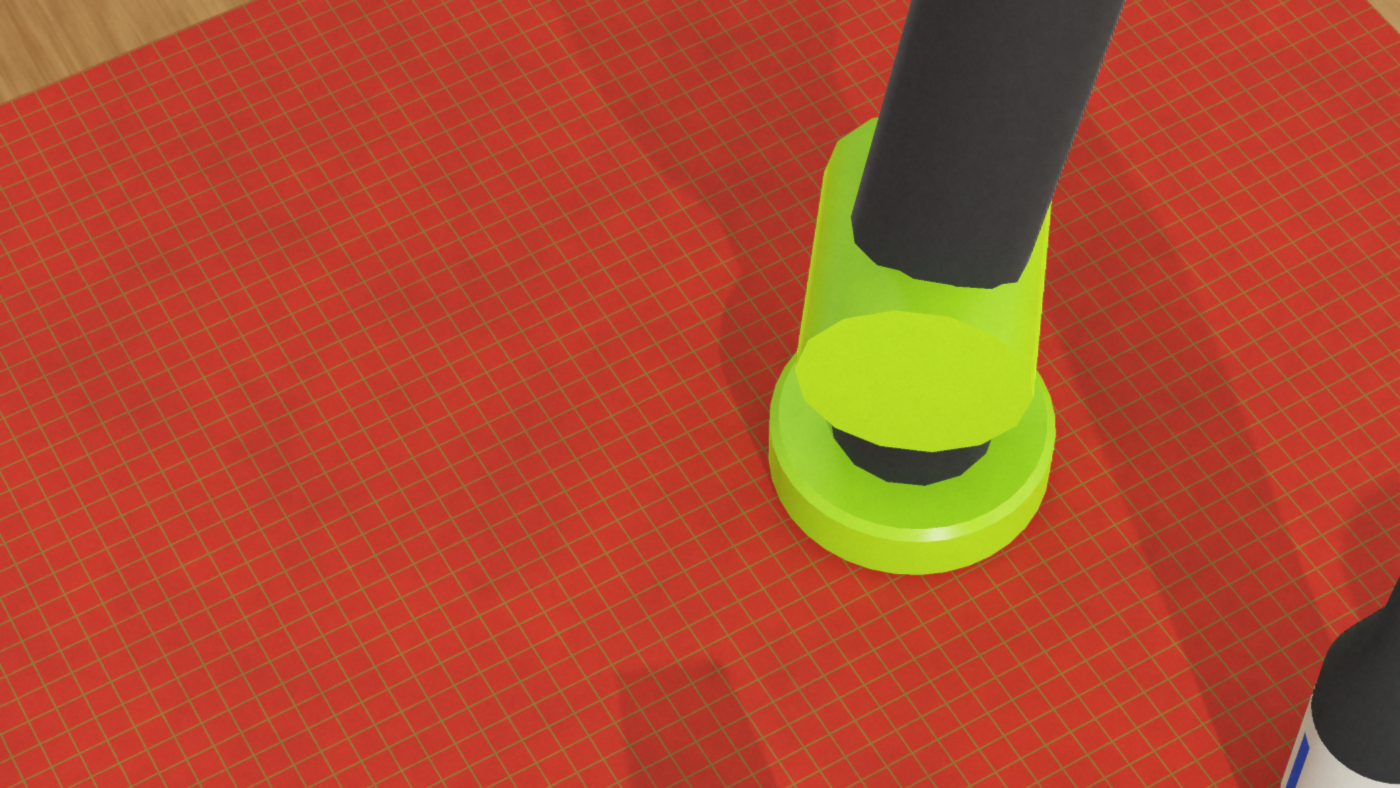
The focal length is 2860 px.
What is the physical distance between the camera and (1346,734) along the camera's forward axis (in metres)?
1.07

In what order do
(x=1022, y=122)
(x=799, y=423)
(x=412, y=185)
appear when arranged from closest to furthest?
(x=1022, y=122)
(x=799, y=423)
(x=412, y=185)

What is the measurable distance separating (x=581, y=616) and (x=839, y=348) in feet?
0.62

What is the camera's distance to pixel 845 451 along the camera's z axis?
1.26m

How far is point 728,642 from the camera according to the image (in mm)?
1249

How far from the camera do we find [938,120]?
1.06 meters

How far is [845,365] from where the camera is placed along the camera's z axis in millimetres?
1161

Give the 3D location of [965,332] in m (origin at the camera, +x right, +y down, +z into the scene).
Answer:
(0.105, -0.024, 1.131)

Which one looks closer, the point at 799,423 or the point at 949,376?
the point at 949,376

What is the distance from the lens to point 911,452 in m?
1.23

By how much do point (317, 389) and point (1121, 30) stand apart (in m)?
0.45

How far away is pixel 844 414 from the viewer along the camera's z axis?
1189mm

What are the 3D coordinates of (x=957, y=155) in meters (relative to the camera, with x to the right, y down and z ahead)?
(0.096, -0.089, 1.070)

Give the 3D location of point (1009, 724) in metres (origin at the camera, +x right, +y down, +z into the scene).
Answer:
(0.132, 0.141, 1.225)

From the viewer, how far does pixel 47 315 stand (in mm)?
1353

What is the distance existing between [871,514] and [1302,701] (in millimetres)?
201

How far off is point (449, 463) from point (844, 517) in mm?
187

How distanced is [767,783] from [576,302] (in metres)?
0.27

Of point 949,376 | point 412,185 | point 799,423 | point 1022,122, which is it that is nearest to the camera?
point 1022,122

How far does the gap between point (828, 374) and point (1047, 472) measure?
15.1 cm

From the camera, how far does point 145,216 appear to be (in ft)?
4.55

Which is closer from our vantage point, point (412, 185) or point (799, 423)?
point (799, 423)

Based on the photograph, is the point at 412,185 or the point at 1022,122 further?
the point at 412,185
